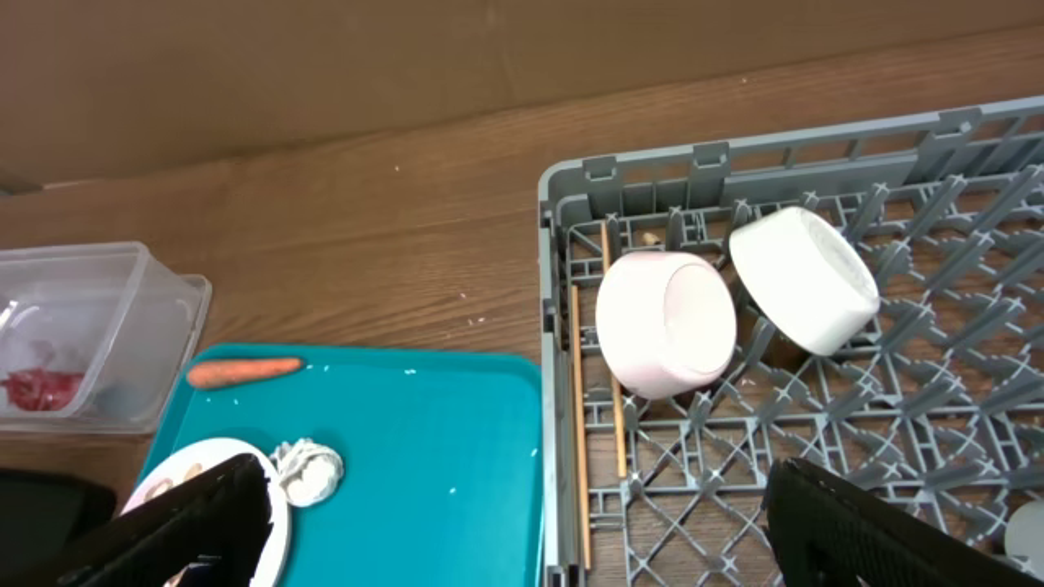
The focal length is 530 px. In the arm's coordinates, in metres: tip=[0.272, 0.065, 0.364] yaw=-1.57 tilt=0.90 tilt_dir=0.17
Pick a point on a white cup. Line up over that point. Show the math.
White cup: pixel (664, 312)
Spot straight below the gripper: (611, 537)
Error right in the image: about 0.050 m
Error up in the image: about 0.140 m
Image right, in the arm's axes = (cos(yaw), sin(yaw)) = (cos(-1.57), sin(-1.57)) = (0.001, -1.000)
Image up, in the arm's axes = (-sin(yaw), cos(yaw)) = (1.000, 0.001)
Move = error right * image right + error up * image up = 0.050 * (0.001, -1.000) + 0.140 * (1.000, 0.001) = (0.140, -0.050) m
Goal = tip + move = (0.272, 0.065) + (0.140, -0.050) = (0.412, 0.015) m
Length of the move = sqrt(0.140^2 + (-0.050)^2) = 0.149 m
Lined up already (within 0.02 m)? 0.149 >= 0.02, so no
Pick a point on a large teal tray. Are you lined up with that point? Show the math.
Large teal tray: pixel (426, 416)
Spot straight below the gripper: (611, 537)
Error right in the image: about -0.168 m
Error up in the image: about 0.104 m
Image right, in the arm's axes = (cos(yaw), sin(yaw)) = (cos(-1.57), sin(-1.57)) = (0.001, -1.000)
Image up, in the arm's axes = (-sin(yaw), cos(yaw)) = (1.000, 0.001)
Move = error right * image right + error up * image up = -0.168 * (0.001, -1.000) + 0.104 * (1.000, 0.001) = (0.104, 0.168) m
Goal = tip + move = (0.272, 0.065) + (0.104, 0.168) = (0.376, 0.233) m
Length of the move = sqrt(0.104^2 + 0.168^2) = 0.198 m
Lined up (within 0.02 m)? 0.198 >= 0.02, so no
